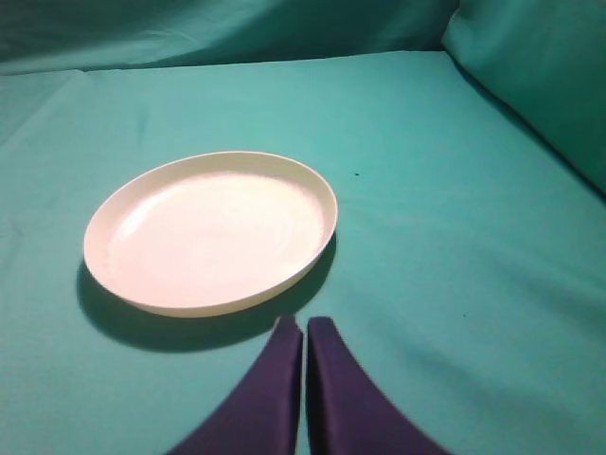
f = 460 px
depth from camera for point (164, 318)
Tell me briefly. Measured from the camera, point (164, 318) is 29.6 cm away.
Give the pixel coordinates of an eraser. This photo doesn't show any eraser.
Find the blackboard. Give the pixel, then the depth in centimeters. I don't see any blackboard in this image.
